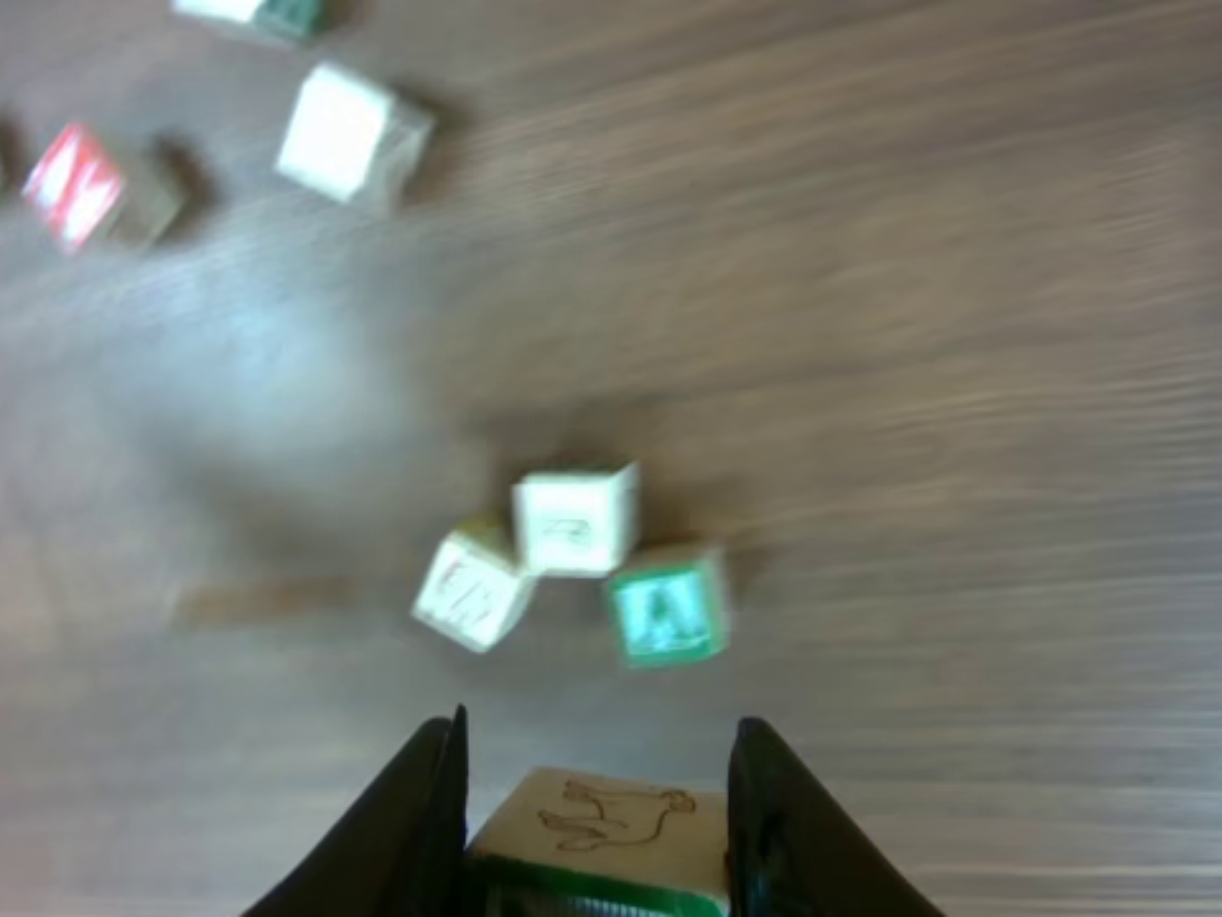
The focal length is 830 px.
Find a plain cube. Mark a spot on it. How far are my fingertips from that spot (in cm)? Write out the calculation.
Where the fingertips would meet: at (598, 760), depth ≈ 9.5 cm
Plain cube: at (474, 589), depth ≈ 26.7 cm
Forward = object depth - fingertip depth = 26.7 - 9.5 = 17.2 cm
Right of the fingertips ≈ -4.0 cm
Down from the fingertips ≈ 0.8 cm
Straight-line distance = √(forward² + right² + down²) = √(17.2² + (-4.0)² + 0.8²) = 17.7 cm
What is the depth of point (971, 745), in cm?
26.5
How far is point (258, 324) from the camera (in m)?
0.307
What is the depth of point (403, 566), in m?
0.307
